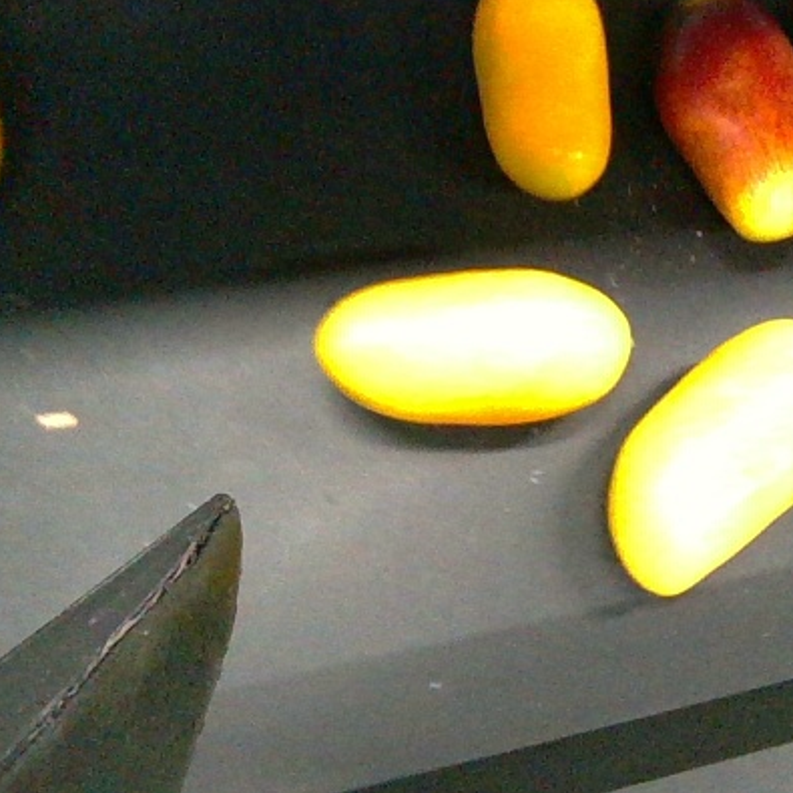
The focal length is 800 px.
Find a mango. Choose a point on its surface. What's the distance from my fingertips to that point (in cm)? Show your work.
Where the fingertips would meet: pixel (564, 530), depth ~ 10.0 cm
Mango: pixel (739, 440), depth ~ 28.9 cm
Forward = object depth - fingertip depth = 28.9 - 10.0 = 18.9 cm
Right of the fingertips ~ 7.8 cm
Down from the fingertips ~ 1.0 cm
Straight-line distance = sqrt(forward**2 + right**2 + down**2) = sqrt(18.9**2 + 7.8**2 + 1.0**2) = 20.5 cm
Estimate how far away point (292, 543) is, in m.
0.307
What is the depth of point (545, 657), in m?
0.310
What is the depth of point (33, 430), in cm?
30.5
